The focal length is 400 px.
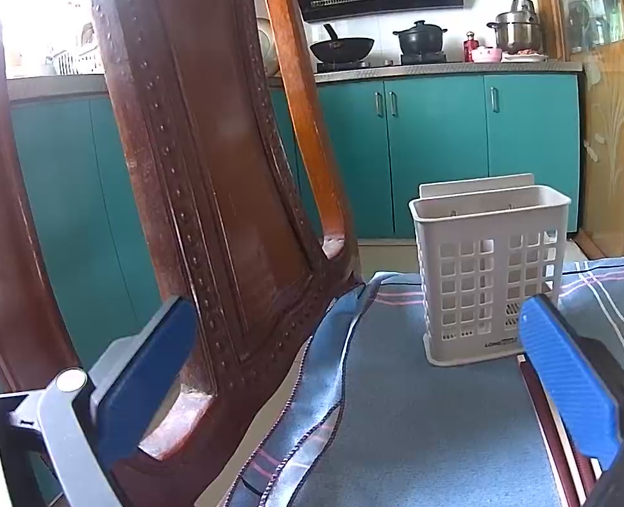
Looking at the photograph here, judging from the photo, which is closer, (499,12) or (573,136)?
(573,136)

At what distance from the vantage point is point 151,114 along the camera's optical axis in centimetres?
23.4

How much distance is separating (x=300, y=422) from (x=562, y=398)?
28.0 centimetres

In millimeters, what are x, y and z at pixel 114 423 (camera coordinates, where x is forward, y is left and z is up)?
(74, 44, -39)

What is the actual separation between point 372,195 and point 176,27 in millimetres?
1548

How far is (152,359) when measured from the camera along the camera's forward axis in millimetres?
93

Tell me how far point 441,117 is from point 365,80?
1.207 feet

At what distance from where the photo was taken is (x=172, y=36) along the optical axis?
252mm

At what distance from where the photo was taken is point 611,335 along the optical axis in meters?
0.323

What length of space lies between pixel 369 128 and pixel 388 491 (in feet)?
5.168

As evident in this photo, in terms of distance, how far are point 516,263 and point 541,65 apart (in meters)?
1.462

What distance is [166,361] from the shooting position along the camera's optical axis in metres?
0.099

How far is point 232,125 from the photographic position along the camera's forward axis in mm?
326

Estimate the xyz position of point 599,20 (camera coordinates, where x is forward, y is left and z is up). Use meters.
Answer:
(0.991, -1.082, 0.848)

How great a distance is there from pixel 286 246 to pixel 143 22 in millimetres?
239

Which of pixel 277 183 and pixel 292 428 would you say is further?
pixel 277 183

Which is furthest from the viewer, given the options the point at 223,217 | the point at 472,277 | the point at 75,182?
the point at 75,182

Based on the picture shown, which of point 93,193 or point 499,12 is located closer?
point 93,193

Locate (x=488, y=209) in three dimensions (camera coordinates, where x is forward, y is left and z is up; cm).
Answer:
(37.9, -18.3, 4.2)

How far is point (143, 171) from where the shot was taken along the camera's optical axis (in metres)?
0.242

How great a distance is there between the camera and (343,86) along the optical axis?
159.3 cm

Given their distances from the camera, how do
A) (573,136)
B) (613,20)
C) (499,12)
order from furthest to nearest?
(499,12)
(573,136)
(613,20)

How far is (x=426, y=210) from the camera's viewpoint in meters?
0.387
